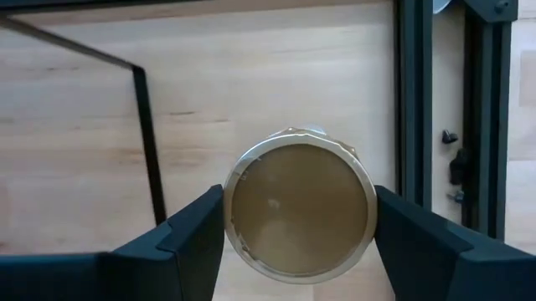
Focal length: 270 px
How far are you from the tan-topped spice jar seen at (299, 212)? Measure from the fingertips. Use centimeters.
1.4 centimeters
